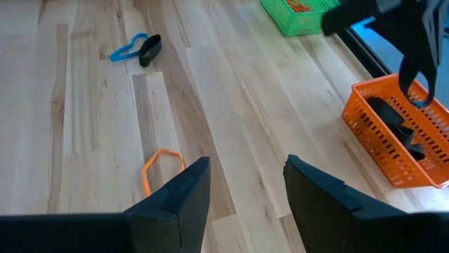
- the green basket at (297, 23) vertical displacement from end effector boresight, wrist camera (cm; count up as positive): 8.5
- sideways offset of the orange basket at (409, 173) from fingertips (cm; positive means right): 20.3
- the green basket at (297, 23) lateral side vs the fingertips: right
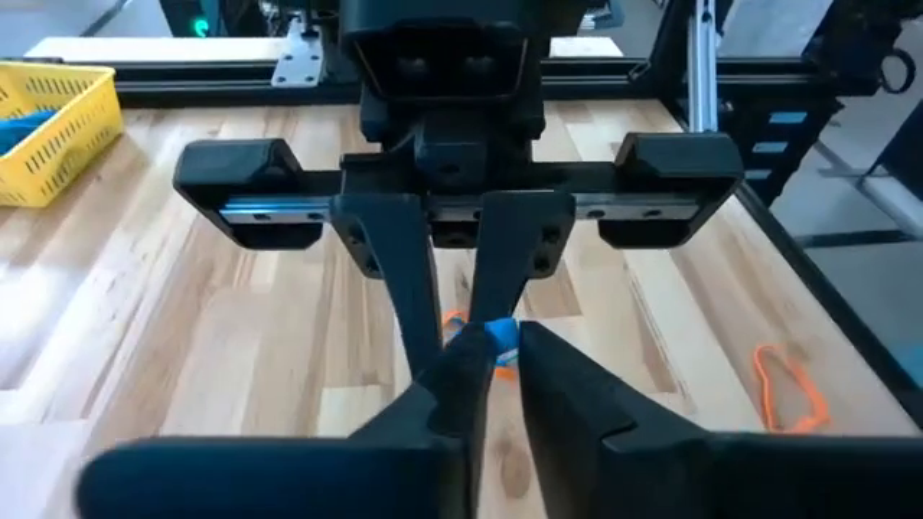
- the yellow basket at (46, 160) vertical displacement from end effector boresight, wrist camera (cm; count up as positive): 0.6
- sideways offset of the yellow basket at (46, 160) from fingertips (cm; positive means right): -34.9
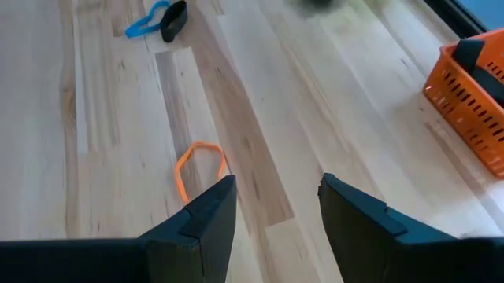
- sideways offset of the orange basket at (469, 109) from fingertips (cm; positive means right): 20.3
